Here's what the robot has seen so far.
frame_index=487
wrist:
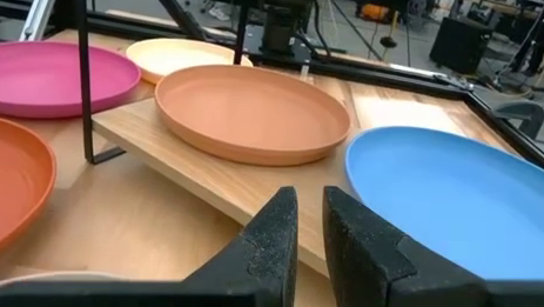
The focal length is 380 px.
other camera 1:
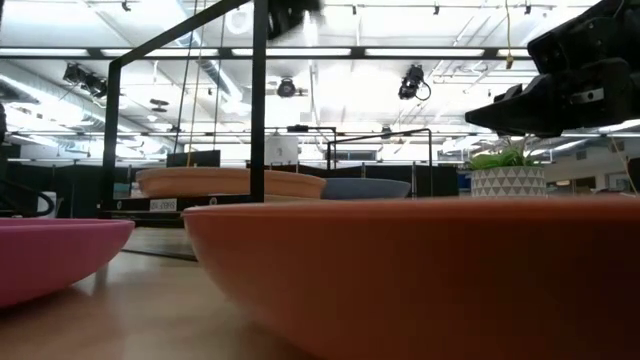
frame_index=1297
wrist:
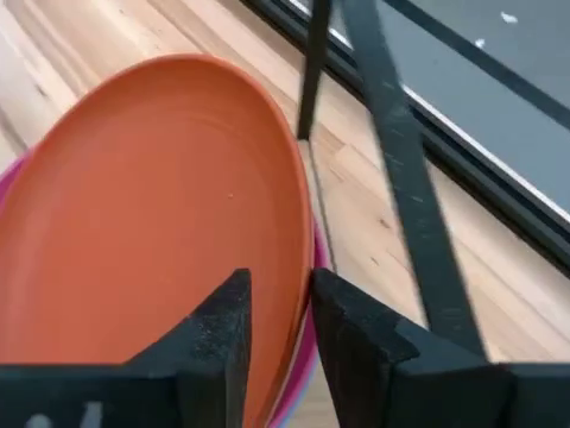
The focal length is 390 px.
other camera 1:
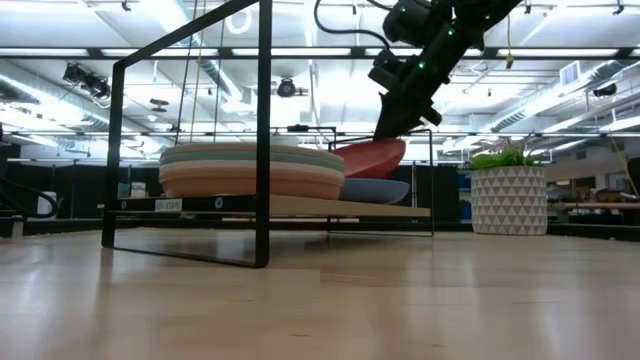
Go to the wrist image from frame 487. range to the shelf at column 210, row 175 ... 28 cm
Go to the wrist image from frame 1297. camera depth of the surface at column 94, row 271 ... 17 cm
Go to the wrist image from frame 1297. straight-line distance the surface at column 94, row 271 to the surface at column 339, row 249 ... 17 cm
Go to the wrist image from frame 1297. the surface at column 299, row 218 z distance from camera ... 12 cm
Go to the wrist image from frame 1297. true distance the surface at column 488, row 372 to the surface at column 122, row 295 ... 16 cm
